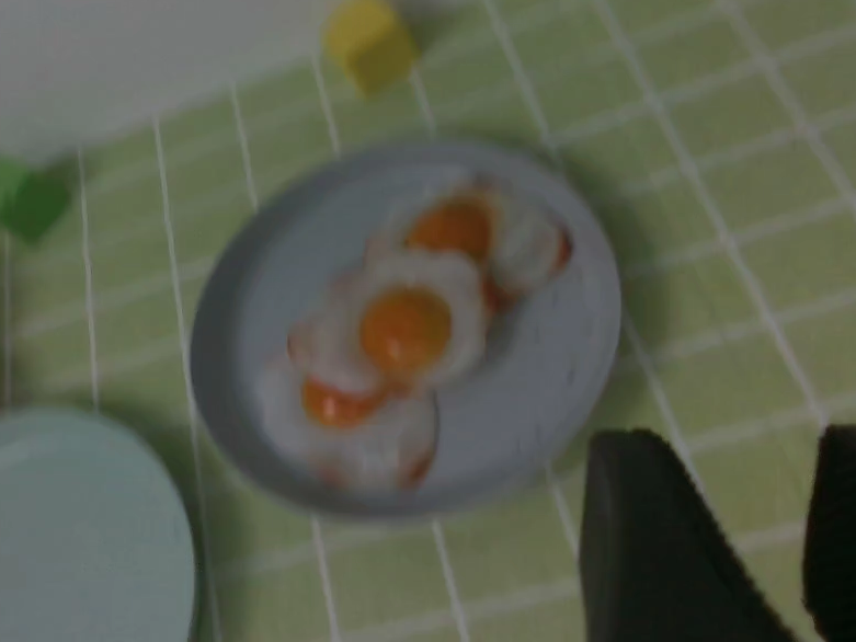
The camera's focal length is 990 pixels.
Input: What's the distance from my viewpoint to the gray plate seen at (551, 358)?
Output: 0.420m
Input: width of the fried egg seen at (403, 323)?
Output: 0.093m
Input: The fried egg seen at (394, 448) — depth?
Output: 0.421m
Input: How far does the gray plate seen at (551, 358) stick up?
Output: 0.018m
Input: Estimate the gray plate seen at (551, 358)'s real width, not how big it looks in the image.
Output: 0.198m
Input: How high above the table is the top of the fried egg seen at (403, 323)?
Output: 0.019m
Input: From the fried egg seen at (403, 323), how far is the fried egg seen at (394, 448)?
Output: 0.056m
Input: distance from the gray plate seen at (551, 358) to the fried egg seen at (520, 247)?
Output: 0.058m
